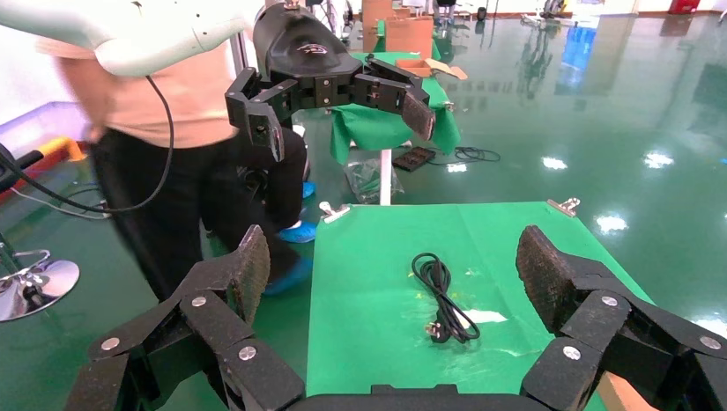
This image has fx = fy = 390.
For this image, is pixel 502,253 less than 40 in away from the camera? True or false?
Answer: True.
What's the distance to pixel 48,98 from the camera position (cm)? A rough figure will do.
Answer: 263 cm.
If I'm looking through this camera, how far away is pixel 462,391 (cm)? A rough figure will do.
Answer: 52 cm.
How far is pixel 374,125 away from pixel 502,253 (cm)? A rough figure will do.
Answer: 117 cm.
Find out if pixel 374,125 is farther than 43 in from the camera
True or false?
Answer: True.
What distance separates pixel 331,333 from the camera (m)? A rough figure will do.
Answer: 0.61 m.
